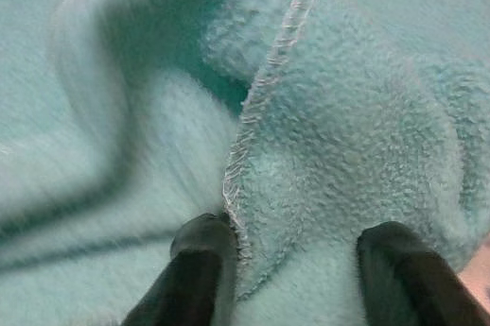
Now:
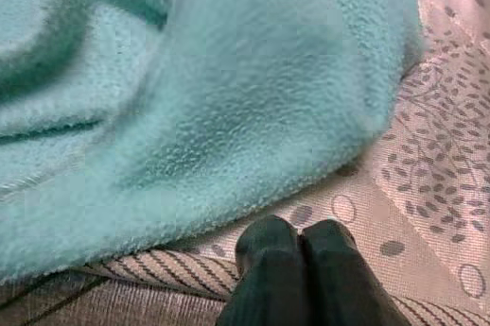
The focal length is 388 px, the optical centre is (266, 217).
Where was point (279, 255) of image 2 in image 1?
on the gripper
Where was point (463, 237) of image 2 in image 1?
out of view
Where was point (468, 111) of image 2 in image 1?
out of view
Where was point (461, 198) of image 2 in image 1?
out of view
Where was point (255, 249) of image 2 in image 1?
on the gripper
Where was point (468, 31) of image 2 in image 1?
out of view
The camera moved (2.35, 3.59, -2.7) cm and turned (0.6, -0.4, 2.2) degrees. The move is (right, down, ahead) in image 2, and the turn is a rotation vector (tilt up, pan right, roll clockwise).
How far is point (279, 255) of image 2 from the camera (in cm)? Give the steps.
Same point in image 1: it moves with the camera, so can't triangulate
Depth ≈ 7.9 cm
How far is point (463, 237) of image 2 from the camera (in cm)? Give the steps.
Same point in image 1: out of view, so can't triangulate
Depth ≈ 12.9 cm
